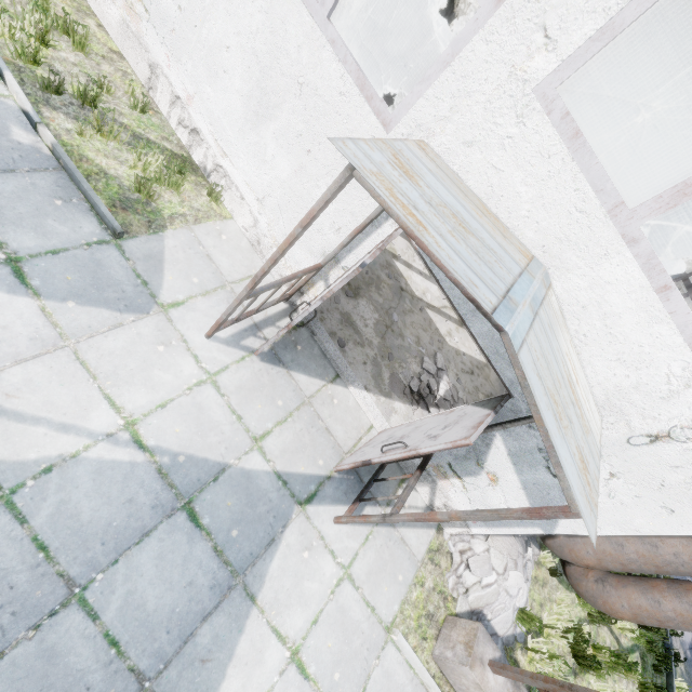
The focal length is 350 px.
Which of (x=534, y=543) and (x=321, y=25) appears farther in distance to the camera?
(x=534, y=543)

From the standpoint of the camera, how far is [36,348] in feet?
10.9

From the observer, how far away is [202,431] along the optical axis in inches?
156

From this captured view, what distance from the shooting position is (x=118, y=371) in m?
3.67

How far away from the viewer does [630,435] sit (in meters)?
3.51

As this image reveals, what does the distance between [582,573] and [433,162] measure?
6.57 m

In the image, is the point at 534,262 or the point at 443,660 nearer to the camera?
the point at 534,262

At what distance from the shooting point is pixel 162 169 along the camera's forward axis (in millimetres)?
4973

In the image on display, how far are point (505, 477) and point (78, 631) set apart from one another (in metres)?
4.69

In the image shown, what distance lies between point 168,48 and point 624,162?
1927 centimetres

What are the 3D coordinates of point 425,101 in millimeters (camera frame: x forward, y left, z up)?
(3293, -756, 2331)

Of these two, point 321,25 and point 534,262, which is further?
point 321,25

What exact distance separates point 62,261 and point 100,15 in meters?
4.40

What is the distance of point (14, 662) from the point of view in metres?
2.55

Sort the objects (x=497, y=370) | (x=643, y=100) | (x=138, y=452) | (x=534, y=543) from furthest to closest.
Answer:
(x=643, y=100), (x=534, y=543), (x=497, y=370), (x=138, y=452)

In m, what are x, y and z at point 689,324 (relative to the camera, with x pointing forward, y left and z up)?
(2.92, -2.90, 0.18)

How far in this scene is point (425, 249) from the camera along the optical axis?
7.52 ft

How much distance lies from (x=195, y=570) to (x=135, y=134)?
222 inches

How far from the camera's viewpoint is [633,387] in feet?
10.9

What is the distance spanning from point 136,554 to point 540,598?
7.24m

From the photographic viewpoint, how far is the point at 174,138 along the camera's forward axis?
17.4ft

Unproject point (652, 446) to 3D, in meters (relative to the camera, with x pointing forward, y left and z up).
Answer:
(3.44, -3.05, -0.99)

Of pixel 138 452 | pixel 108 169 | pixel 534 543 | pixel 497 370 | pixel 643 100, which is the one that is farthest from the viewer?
pixel 643 100
